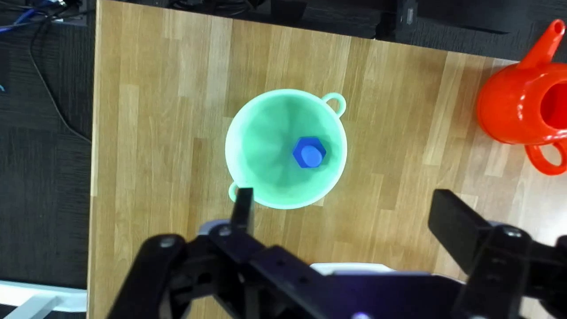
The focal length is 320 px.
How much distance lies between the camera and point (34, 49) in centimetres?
113.6

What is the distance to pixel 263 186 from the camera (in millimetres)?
468

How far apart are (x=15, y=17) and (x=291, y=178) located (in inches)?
48.70

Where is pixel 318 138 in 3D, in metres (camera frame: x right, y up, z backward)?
(0.049, 0.032, -0.458)

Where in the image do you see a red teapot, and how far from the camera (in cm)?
[509,106], 40.3 cm

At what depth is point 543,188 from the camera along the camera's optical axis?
0.487 meters

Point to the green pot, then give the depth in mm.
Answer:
(261, 185), 467 mm

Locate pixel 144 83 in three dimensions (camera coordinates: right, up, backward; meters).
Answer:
(-0.192, 0.107, -0.450)

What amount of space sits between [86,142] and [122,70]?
90.8cm

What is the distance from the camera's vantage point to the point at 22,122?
1.183 metres

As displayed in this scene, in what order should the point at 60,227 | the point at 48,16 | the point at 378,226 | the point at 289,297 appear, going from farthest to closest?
the point at 60,227 > the point at 48,16 > the point at 378,226 > the point at 289,297

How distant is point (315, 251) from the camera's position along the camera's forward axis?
498 millimetres

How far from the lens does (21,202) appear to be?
1236 millimetres

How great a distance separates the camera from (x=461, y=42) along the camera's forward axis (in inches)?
44.84

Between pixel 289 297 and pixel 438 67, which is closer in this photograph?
pixel 289 297

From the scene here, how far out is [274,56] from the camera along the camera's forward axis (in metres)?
0.447

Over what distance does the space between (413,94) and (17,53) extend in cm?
133.6

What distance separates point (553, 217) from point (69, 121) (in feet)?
4.574
